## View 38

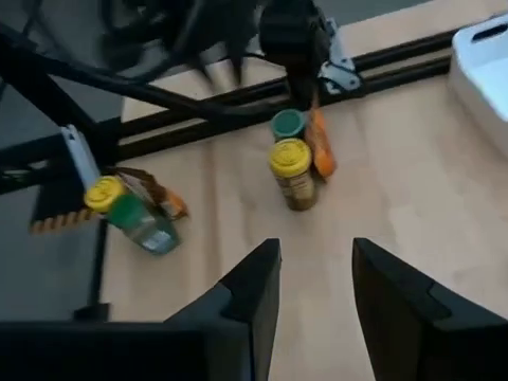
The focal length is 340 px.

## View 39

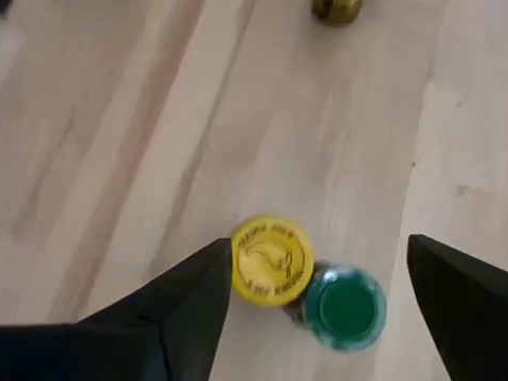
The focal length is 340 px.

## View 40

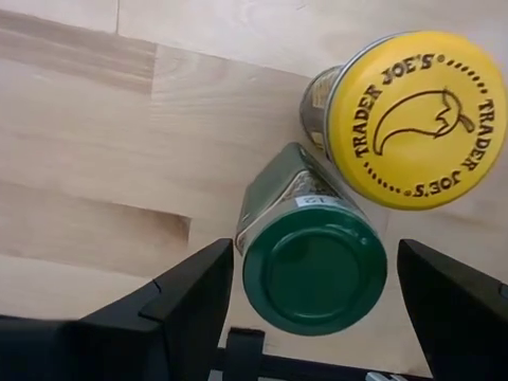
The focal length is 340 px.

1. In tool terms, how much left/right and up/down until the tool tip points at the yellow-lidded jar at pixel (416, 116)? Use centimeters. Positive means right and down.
(+2.5, -4.3)
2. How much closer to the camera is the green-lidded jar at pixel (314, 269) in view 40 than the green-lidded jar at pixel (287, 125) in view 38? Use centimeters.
32.7
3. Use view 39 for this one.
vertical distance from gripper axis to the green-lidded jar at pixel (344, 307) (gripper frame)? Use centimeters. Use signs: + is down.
+6.6
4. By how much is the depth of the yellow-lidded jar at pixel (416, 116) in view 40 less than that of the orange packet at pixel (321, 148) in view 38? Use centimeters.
36.0
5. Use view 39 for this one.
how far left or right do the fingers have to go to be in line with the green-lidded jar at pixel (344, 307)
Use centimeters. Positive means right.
+2.3
